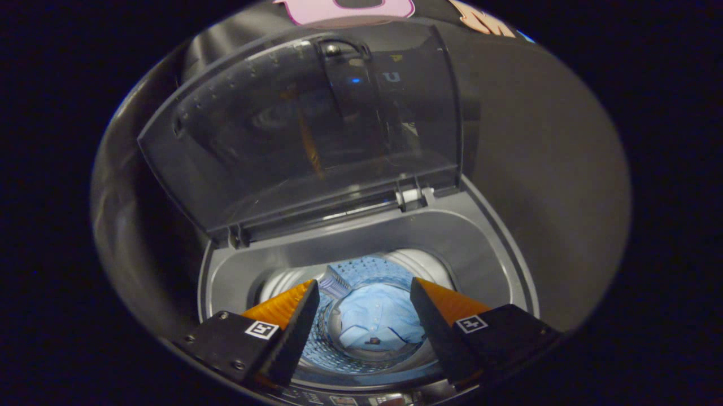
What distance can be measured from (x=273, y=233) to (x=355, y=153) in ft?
0.445

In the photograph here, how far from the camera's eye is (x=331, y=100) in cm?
11.7

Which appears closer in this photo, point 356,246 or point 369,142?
point 369,142

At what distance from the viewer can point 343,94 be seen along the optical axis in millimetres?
115

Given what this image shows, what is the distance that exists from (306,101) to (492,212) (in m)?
0.194

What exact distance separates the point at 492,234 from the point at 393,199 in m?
0.106

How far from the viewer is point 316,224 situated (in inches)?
7.50

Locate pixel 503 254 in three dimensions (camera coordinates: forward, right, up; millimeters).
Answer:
(122, 117, -43)

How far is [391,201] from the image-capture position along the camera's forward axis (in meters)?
0.189

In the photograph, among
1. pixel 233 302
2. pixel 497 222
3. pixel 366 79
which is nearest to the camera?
pixel 366 79

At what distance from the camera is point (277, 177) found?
0.158 meters

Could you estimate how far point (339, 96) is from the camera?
0.379 ft

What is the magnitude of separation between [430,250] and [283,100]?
23.3 cm

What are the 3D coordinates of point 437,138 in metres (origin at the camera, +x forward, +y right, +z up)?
(0.153, 0.067, 0.077)

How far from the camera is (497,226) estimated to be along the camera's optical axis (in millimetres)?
136

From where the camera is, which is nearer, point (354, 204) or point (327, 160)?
point (327, 160)

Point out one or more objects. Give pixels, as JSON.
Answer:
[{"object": "control panel", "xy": [344, 399]}, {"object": "light blue shirt", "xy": [379, 321]}]

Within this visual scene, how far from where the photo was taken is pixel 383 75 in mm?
106
